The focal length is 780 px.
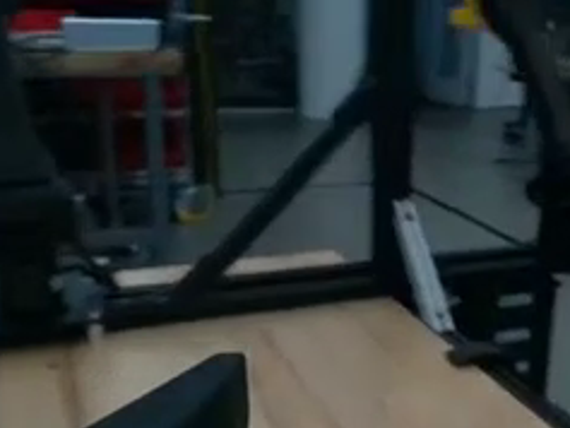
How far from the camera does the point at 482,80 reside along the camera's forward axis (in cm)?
558.6

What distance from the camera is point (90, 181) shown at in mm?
3647

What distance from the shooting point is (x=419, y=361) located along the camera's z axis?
69.5 centimetres

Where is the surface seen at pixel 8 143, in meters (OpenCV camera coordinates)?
(-0.241, -0.061, 0.747)

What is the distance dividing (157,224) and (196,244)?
0.611m

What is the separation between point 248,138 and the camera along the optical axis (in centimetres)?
553.9

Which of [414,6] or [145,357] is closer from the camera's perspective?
[145,357]

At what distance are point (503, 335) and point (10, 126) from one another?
1.852 ft

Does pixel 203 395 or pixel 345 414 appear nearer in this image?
pixel 203 395

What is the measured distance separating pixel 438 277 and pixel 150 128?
2243 mm

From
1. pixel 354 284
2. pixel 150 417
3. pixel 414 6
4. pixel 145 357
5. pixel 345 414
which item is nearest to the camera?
pixel 150 417

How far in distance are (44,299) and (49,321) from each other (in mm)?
21

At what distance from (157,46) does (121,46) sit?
12.1cm

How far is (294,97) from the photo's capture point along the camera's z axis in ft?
18.411

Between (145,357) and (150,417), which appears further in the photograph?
(145,357)

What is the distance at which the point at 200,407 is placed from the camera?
0.285 feet

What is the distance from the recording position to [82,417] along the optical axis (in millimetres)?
620

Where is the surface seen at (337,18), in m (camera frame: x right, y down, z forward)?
(0.388, -1.362, 5.542)

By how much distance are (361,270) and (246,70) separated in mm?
4718

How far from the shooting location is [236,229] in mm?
804

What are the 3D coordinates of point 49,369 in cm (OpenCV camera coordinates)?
(-19.9, 13.5, 70.5)

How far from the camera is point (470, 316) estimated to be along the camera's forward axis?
2.860 feet

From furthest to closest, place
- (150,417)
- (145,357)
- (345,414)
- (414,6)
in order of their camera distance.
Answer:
1. (414,6)
2. (145,357)
3. (345,414)
4. (150,417)
